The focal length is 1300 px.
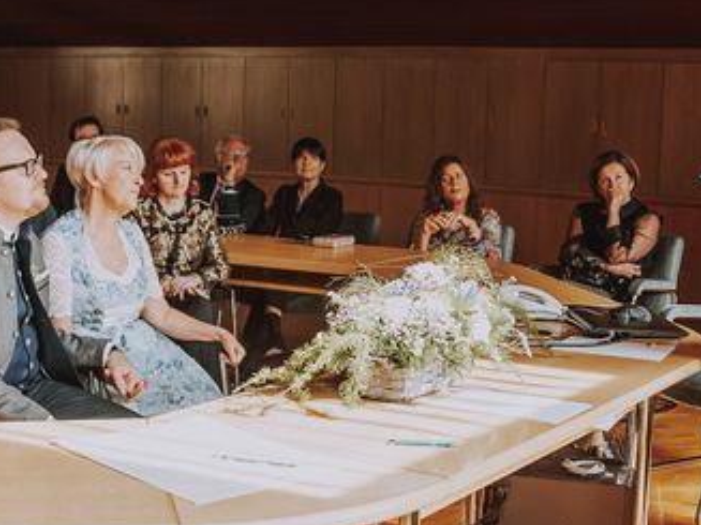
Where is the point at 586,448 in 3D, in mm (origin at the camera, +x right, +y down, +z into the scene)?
(885, 700, 4839)

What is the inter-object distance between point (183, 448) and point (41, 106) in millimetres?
12019

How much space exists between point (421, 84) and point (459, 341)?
861 cm

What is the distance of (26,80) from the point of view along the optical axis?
569 inches

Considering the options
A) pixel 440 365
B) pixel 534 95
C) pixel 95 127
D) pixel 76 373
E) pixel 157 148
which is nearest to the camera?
pixel 440 365

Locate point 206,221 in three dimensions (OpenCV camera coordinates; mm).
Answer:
(-674, -190, 6128)

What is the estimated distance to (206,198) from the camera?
846cm

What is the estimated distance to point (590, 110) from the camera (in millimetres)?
11070

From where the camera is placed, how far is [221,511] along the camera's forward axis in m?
2.47

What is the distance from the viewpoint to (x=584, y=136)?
1111 cm

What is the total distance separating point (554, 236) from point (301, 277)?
4.96 meters

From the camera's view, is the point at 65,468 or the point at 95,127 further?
the point at 95,127

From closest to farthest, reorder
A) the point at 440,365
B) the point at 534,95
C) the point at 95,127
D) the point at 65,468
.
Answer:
the point at 65,468 → the point at 440,365 → the point at 95,127 → the point at 534,95

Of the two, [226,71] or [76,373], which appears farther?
[226,71]

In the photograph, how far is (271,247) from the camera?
7191 millimetres

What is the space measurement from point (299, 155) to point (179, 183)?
8.13 feet

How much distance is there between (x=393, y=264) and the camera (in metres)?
6.45

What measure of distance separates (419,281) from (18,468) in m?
1.29

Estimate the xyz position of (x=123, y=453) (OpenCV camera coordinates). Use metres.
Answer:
(-0.50, 0.42, 2.87)

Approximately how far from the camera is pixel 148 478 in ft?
8.74

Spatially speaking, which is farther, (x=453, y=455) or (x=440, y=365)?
(x=440, y=365)

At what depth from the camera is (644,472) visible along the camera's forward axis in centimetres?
405

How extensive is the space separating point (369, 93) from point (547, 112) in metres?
1.81
